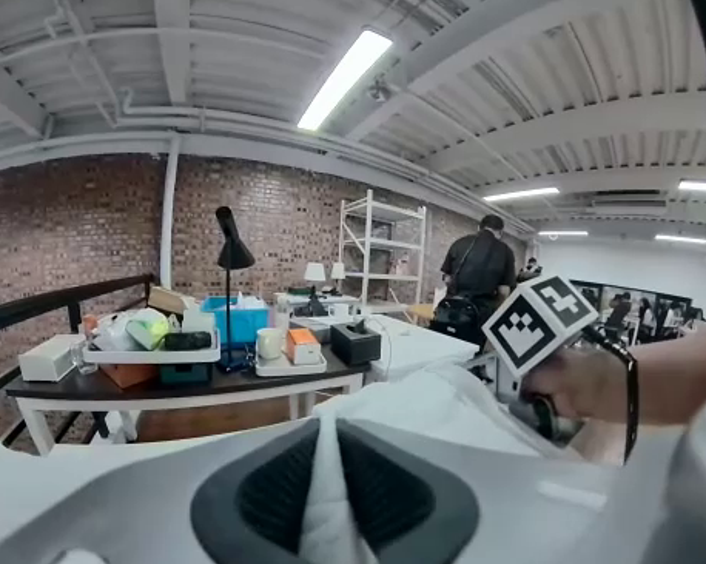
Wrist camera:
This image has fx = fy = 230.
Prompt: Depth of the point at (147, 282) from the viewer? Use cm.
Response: 184.9 cm

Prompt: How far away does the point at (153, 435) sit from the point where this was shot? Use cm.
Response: 96.6 cm

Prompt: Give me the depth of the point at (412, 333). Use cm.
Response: 121.2 cm

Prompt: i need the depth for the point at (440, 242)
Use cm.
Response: 424.2 cm

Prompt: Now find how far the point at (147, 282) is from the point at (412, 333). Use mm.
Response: 2503 mm

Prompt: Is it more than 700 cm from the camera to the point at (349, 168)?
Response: no

